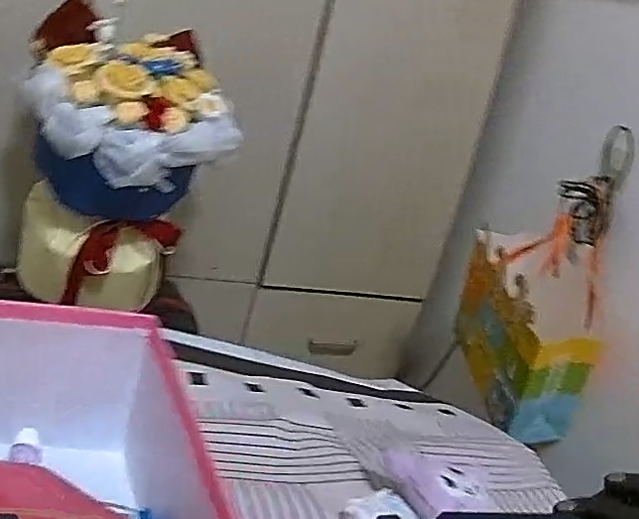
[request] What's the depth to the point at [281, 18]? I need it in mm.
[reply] 1102 millimeters.
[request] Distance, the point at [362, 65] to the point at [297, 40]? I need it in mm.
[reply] 123 millimeters.
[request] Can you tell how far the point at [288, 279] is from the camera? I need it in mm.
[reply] 1296 millimeters.
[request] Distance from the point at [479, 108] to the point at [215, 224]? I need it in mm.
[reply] 521 millimeters.
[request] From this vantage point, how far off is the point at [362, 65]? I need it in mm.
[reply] 1188 millimeters.
